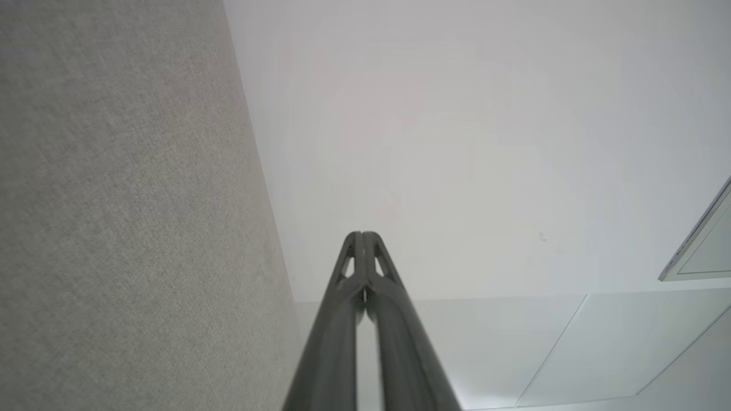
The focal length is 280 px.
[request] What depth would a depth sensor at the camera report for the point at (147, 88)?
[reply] 18 cm
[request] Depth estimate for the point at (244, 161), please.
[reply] 34 cm
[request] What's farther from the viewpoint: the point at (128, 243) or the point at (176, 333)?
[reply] the point at (176, 333)
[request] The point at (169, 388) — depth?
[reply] 20 cm
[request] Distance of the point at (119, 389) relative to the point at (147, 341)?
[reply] 3 cm
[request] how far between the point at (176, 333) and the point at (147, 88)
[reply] 17 cm
